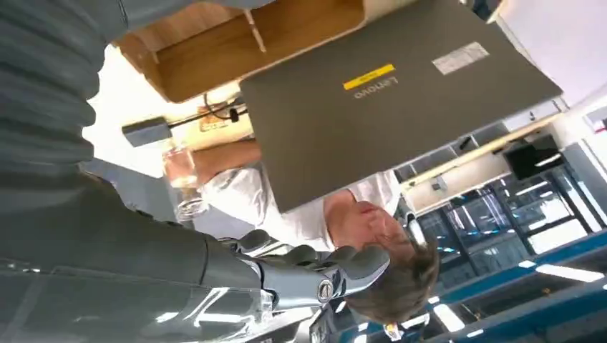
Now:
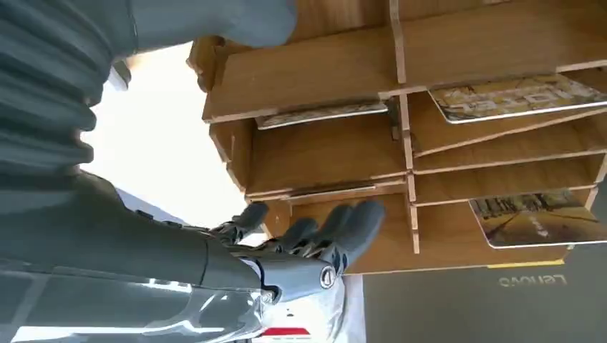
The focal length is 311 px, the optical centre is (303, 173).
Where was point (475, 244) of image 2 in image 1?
[305, 33]
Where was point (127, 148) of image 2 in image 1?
out of view
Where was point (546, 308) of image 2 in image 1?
[386, 101]
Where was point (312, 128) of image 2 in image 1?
out of view
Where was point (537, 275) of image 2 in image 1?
[378, 82]
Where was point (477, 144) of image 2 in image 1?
out of view
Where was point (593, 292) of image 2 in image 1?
[412, 80]
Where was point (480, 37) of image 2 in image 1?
out of view
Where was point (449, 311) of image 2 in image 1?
[323, 129]
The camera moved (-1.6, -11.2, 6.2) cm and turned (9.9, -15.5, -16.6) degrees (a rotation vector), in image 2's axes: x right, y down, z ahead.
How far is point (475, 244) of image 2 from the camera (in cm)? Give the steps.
In image 1: (305, 33)
Lens distortion: small
Corrected for the turn = (305, 33) rotated by (-9.9, 15.5, 16.6) degrees = (421, 106)
Parallax in y = 106 - 244 = -138 px
Pixels from centre = 106 - 173 = -67 px
Depth = (focal length * move down - pixels from centre * move ahead) / parallax = (311 * (-11.2) - (-67) * 6.2) / (-138) = (-3483.2 - (-415.4)) / (-138) = -3067.8 / (-138) = 22.2 cm
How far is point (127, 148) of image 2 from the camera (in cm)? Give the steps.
In image 1: out of view, so can't triangulate
Depth ~ 33.7 cm
